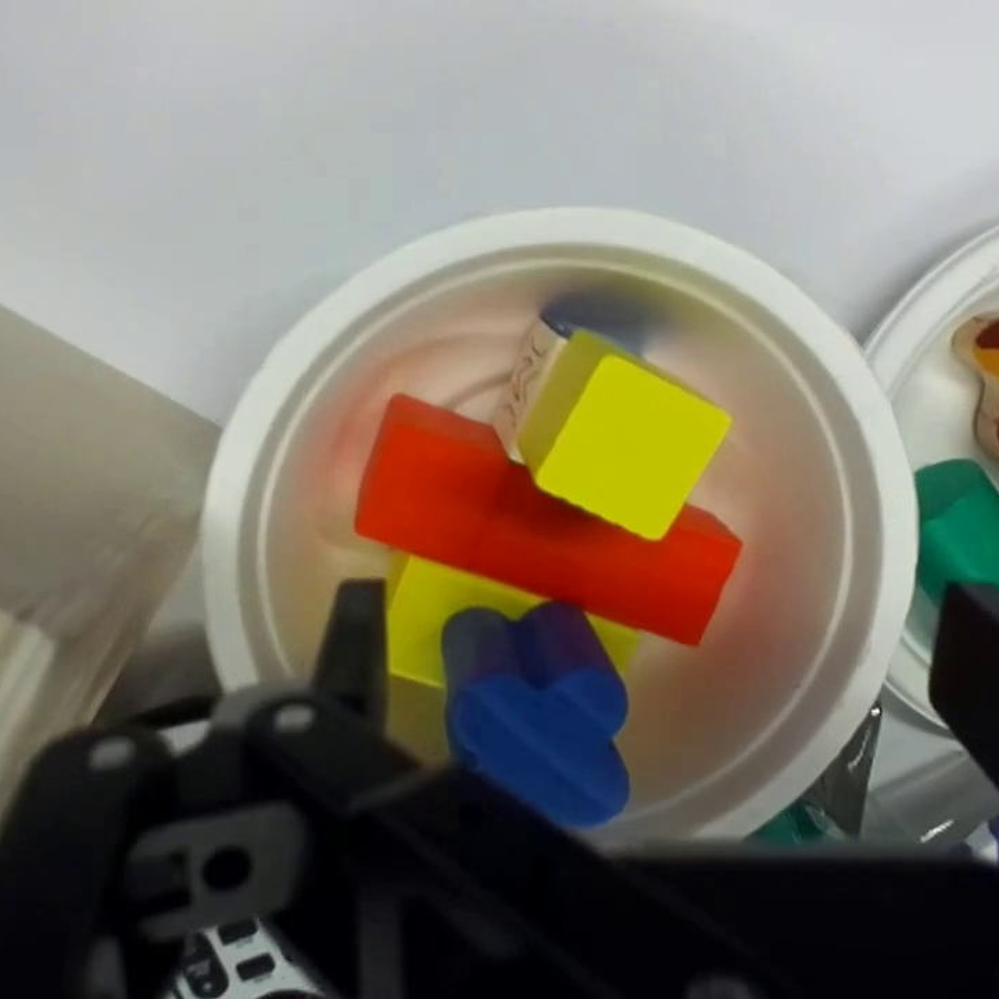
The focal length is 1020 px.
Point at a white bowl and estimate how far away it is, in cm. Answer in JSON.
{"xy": [883, 526], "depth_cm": 22.0}
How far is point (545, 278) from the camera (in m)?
0.221
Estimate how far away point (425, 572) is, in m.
0.236
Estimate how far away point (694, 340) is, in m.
0.235
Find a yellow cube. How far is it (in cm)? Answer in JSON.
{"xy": [634, 446], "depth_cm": 20.2}
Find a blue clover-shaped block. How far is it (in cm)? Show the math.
Position in the image: (541, 734)
Edge pixels: (446, 721), (624, 713)
Apparent size = √((624 − 446)² + (721 − 713)²) = 178 px
Real size ≈ 3.6 cm
Depth = focal length × real size / apparent size = 1020 × 3.6 / 178 = 20.6 cm
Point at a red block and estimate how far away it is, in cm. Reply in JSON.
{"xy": [404, 477], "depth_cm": 23.0}
